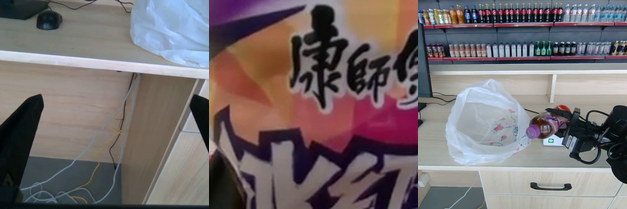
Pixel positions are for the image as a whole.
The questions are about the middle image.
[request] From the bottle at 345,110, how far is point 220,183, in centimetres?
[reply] 4 centimetres
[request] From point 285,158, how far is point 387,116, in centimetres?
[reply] 2 centimetres
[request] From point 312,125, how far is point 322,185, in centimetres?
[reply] 1 centimetre
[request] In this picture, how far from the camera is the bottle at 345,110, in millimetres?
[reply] 65 millimetres
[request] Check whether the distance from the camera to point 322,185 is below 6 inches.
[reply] yes
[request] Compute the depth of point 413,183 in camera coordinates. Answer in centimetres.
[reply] 7 centimetres
